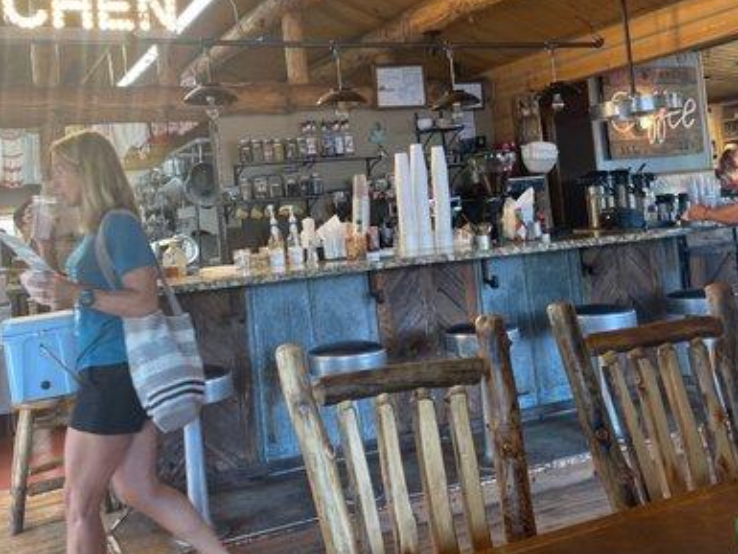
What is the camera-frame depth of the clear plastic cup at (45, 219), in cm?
303.5
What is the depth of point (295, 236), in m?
4.262
